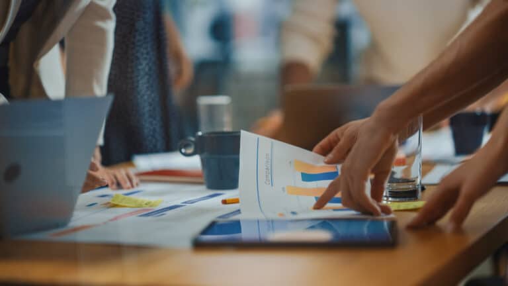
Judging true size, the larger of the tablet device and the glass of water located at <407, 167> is the tablet device.
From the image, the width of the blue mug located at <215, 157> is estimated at 0.07 m.
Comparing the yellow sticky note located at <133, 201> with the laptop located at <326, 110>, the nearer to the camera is the yellow sticky note.
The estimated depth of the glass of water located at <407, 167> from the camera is 1.22 m.
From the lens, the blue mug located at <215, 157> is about 1.36 m away.
